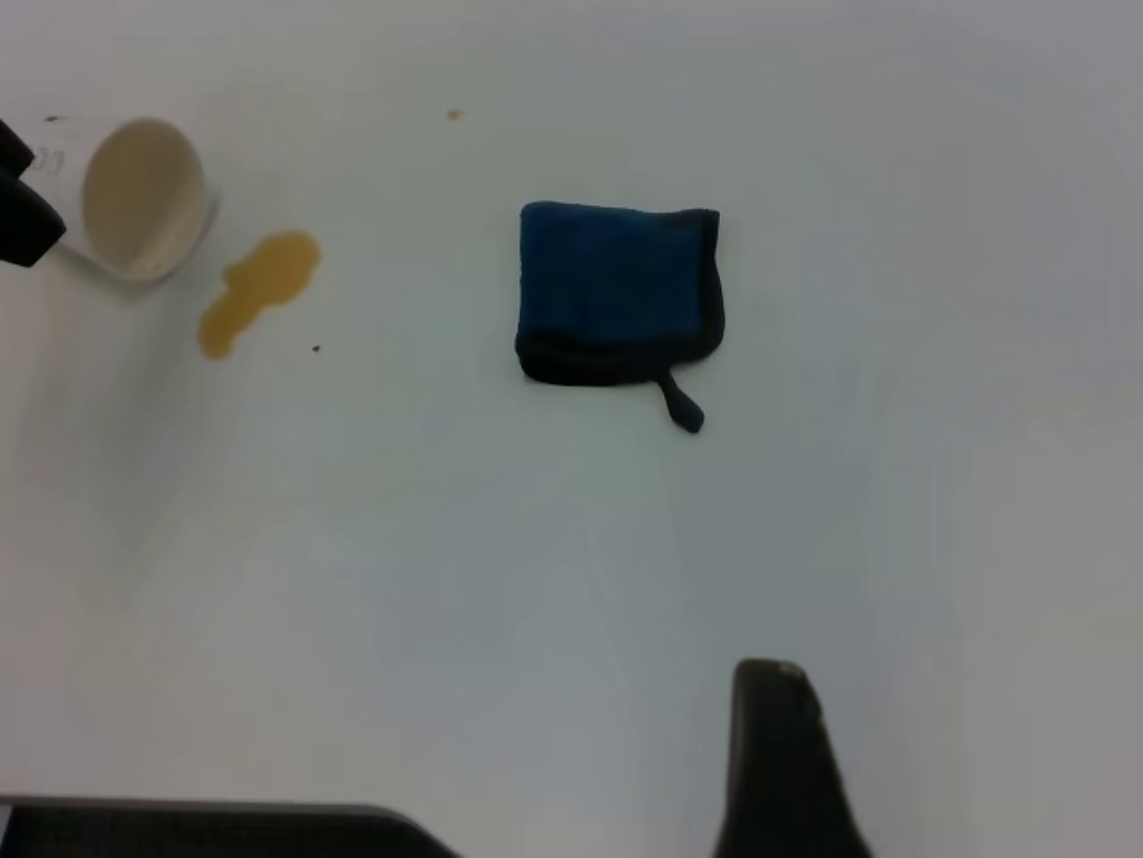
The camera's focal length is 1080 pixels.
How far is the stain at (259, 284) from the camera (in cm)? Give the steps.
Real size ≈ 8.8 cm
Edges: (198, 336), (313, 239)
Size in the image = √((313 - 198)² + (336 - 239)²) = 150 px
Depth = focal length · real size / size in the image = 1080 · 8.8 / 150 = 63.4 cm
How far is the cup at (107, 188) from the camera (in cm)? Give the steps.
Real size ≈ 7.7 cm
Edges: (106, 268), (108, 120)
Size in the image = √((108 - 106)² + (268 - 120)²) = 148 px
Depth = focal length · real size / size in the image = 1080 · 7.7 / 148 = 56.2 cm
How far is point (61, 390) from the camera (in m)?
0.589
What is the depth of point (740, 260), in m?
0.614
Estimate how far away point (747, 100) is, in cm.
68.3
